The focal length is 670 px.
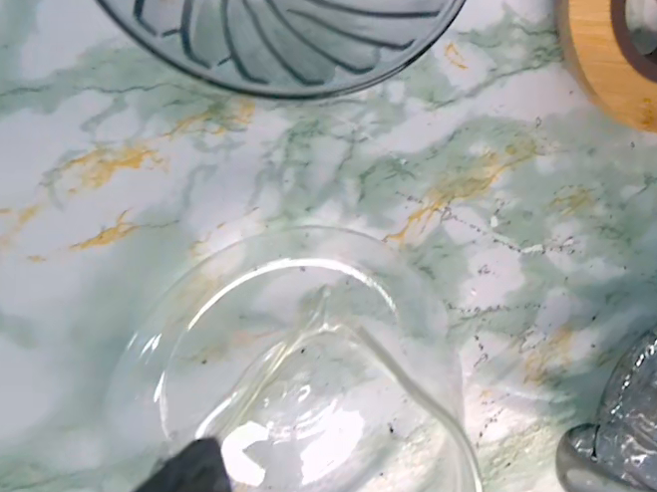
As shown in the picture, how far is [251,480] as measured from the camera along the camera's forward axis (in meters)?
0.290

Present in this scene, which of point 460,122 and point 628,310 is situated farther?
point 628,310

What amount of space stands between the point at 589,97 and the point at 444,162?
0.067 metres

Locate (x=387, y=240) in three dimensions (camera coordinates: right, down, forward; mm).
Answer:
(25, -2, 283)

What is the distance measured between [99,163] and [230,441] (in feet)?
0.343

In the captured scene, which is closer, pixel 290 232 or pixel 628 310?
pixel 290 232

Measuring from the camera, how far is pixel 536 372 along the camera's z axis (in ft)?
0.983

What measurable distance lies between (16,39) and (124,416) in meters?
0.125

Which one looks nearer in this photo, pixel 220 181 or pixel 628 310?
pixel 220 181

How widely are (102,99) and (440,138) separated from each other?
0.121 metres

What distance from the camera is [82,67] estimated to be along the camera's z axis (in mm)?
261

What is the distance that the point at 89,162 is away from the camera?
267 mm

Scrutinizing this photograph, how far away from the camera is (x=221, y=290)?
278 millimetres

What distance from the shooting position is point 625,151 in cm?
29.0

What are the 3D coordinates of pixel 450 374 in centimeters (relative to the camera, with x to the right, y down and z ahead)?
(5.3, 5.0, 29.5)

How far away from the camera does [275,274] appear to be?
0.918ft

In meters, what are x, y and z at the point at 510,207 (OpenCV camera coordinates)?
(0.078, -0.014, 0.287)

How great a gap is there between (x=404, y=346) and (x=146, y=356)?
0.091m

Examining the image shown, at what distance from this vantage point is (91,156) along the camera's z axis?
26.6 cm

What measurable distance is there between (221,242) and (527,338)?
0.131 meters

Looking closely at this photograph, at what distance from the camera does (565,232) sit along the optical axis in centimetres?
29.2
